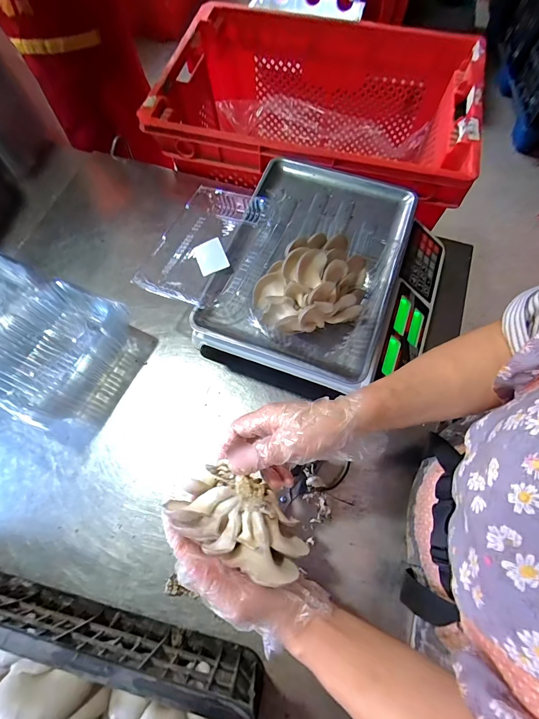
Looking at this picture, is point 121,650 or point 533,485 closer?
point 533,485

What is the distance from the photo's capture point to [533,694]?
194 millimetres

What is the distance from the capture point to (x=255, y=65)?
34.44 inches

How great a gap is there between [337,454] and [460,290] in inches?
18.18

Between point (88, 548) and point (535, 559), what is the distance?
0.493 meters

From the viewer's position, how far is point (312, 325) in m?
0.433

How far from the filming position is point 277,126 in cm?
98.5

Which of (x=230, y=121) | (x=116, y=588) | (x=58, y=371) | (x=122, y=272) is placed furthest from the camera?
(x=230, y=121)

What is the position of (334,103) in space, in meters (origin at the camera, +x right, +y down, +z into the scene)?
(0.167, -0.656, 0.919)

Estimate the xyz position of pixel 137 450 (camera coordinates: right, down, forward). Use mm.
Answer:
(-193, 133, 524)

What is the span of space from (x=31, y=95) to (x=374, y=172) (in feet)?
2.217

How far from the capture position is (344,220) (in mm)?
552

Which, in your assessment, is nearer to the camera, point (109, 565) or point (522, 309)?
point (522, 309)

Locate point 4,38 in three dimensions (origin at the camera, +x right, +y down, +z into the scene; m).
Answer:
(-0.460, -0.557, 0.624)

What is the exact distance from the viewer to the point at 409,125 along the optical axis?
34.98 inches

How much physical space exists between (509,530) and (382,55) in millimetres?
880

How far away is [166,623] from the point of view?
0.447 meters

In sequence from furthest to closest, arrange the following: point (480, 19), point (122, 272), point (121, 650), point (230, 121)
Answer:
point (480, 19)
point (230, 121)
point (122, 272)
point (121, 650)

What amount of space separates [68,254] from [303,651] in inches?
26.93

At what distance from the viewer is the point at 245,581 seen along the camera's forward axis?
310 millimetres

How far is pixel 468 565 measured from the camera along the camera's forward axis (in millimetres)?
251

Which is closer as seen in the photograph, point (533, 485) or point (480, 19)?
point (533, 485)

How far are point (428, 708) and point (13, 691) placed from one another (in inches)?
14.13
